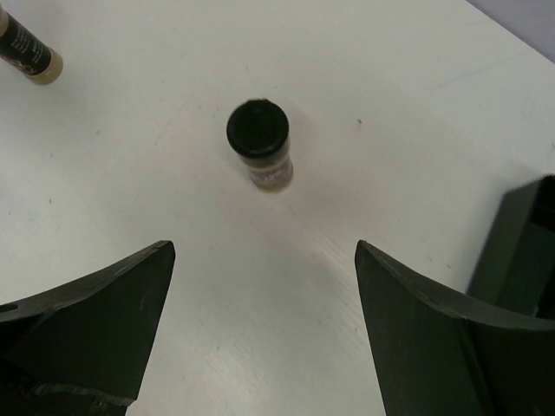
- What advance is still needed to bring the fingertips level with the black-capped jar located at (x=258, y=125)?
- The remaining forward travel before the fingers are even with the black-capped jar located at (x=258, y=125) is 3.8 inches.
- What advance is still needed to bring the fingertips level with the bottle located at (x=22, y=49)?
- The remaining forward travel before the fingers are even with the bottle located at (x=22, y=49) is 9.1 inches.
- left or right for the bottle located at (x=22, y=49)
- Compared with the jaws, the bottle located at (x=22, y=49) is off to the left.
